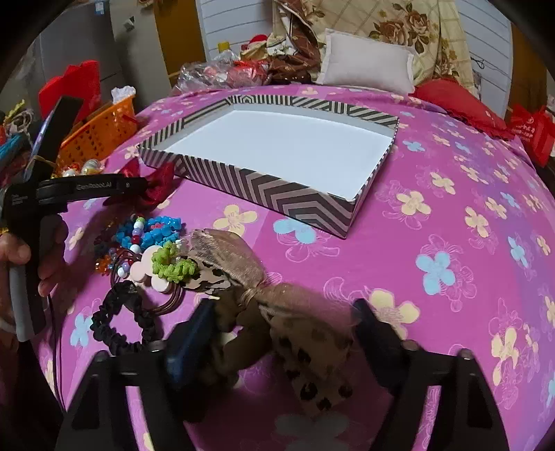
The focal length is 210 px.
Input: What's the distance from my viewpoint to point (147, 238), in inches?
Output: Roughly 6.0 inches
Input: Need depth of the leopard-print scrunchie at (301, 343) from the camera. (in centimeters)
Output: Roughly 9.1 centimeters
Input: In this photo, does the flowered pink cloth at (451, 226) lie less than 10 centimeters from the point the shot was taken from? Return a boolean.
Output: False
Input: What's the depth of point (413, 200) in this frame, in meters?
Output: Roughly 0.177 meters
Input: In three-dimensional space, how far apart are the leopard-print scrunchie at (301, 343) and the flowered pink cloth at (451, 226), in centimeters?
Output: Roughly 17.6 centimeters
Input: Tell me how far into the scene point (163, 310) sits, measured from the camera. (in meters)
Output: Roughly 0.130 meters
